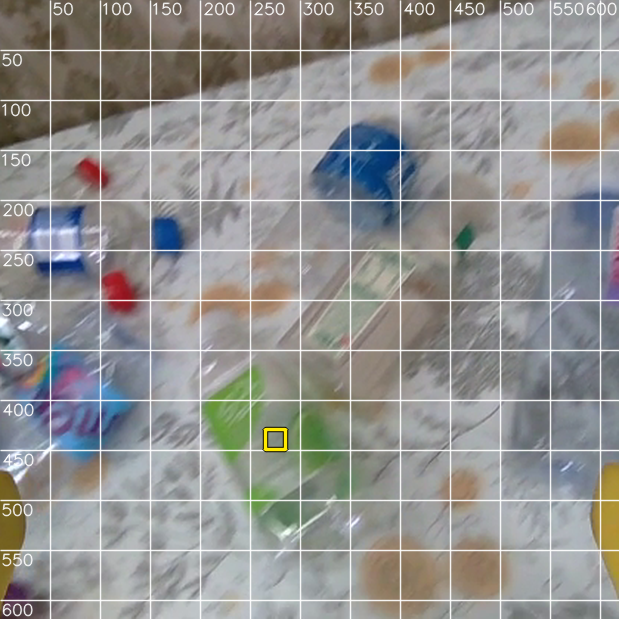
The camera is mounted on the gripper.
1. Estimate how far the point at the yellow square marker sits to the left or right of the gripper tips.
Best guess: 13 millimeters left.
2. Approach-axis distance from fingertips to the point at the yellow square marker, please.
165 millimeters forward.
